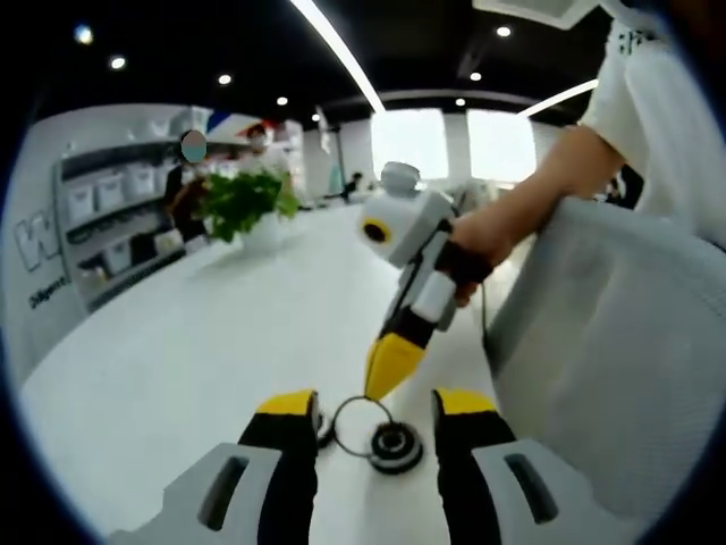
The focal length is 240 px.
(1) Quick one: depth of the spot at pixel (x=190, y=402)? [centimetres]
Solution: 19.5 cm.
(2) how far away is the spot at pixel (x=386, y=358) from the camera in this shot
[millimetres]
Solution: 153 mm.
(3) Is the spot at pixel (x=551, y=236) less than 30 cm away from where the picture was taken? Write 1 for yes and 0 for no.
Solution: 1
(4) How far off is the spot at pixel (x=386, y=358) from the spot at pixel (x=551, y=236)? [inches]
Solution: 8.3 in.
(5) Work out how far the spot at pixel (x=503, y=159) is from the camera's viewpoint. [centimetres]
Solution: 415.1 cm.
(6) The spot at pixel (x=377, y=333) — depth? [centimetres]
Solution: 30.9 cm.
